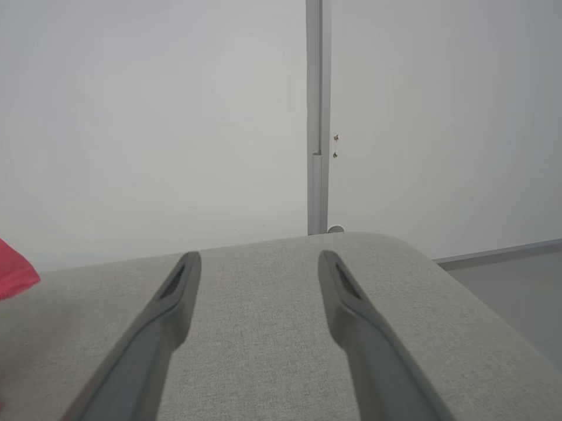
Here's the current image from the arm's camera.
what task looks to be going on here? No clear task is visible, since nothing is being held and the gray surface ahead is mostly bare.
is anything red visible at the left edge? Yes, part of something red.
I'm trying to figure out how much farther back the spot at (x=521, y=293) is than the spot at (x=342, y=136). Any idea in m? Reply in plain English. Estimated 0.229m.
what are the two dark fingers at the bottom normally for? They're normally used to grip and hold objects.
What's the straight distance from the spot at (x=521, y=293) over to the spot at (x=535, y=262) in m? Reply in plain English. Looks like 0.184m.
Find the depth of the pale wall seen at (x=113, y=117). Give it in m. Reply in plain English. The depth is 0.500m.
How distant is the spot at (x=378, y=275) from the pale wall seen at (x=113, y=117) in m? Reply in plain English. I'd say 0.515m.
